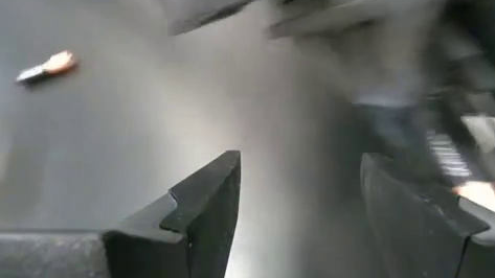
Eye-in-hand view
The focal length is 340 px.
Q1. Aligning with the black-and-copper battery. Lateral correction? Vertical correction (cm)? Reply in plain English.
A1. 16.6 cm to the left and 0.5 cm up to line up with the black-and-copper battery.

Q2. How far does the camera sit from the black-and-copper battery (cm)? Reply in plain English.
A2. Somewhere near 24.9 cm.

